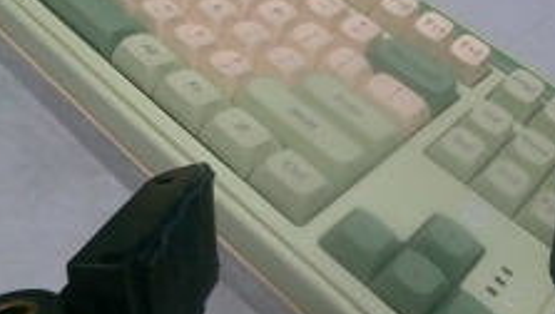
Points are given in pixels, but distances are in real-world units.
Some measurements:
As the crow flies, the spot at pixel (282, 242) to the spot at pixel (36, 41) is 5 inches.
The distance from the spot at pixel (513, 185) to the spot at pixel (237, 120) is 4 inches.
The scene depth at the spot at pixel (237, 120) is 7 inches.
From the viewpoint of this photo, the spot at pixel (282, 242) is 6 inches away.
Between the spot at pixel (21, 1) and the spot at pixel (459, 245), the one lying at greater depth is the spot at pixel (21, 1).
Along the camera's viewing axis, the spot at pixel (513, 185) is 7 inches out.
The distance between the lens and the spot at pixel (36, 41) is 8 inches.
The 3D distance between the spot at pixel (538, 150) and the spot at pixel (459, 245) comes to 2 inches.
